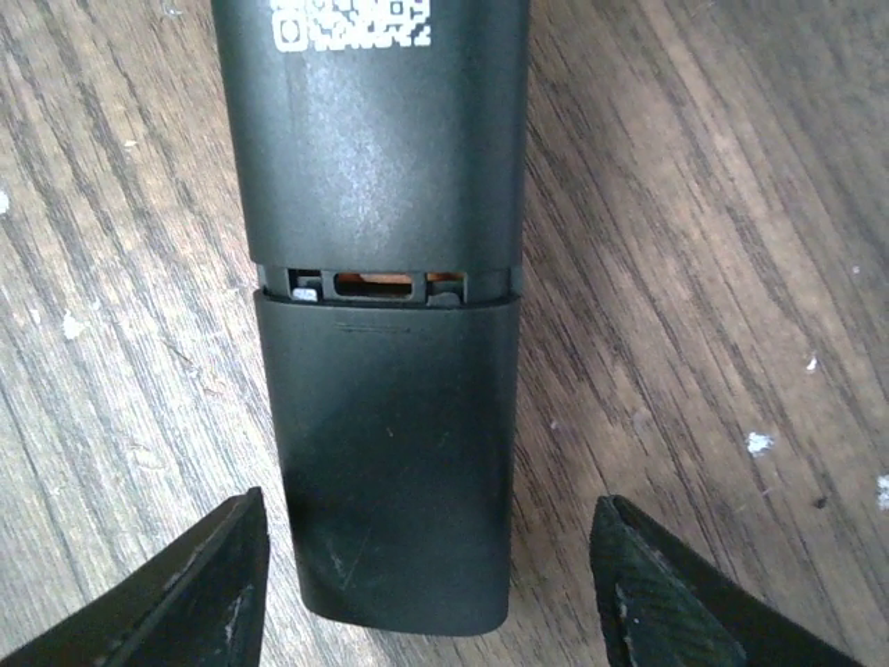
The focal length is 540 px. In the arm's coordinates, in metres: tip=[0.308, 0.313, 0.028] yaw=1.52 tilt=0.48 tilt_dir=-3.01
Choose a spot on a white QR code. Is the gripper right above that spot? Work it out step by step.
White QR code: at (307, 24)
Spot straight below the gripper: (450, 529)
Gap right in the picture ~ -0.013 m
Gap up in the picture ~ 0.067 m
Picture right, in the arm's axes = (cos(yaw), sin(yaw)) = (cos(1.52), sin(1.52)) = (0.051, 0.999)
Picture up, in the arm's axes = (-sin(yaw), cos(yaw)) = (-0.999, 0.051)
Move = gap right * picture right + gap up * picture up = -0.013 * (0.051, 0.999) + 0.067 * (-0.999, 0.051) = (-0.068, -0.010) m
New position = tip + move = (0.308, 0.313) + (-0.068, -0.010) = (0.240, 0.303) m
Length of the move = sqrt((-0.068)**2 + (-0.010)**2) = 0.069 m
Lined up (within 0.02 m)? 0.069 >= 0.02, so no
